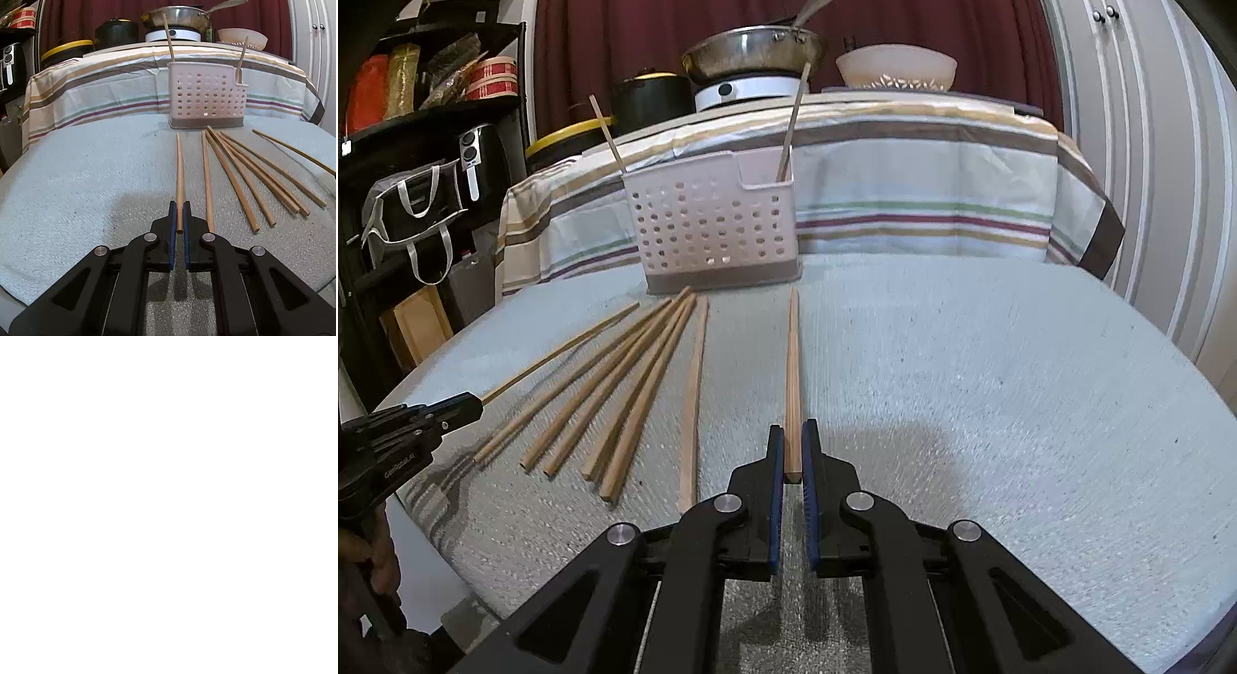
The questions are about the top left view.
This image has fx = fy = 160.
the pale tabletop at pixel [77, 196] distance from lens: 18 cm
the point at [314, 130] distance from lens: 37 cm
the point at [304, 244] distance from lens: 10 cm
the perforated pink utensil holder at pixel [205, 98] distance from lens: 31 cm
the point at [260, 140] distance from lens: 29 cm
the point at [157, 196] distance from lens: 18 cm
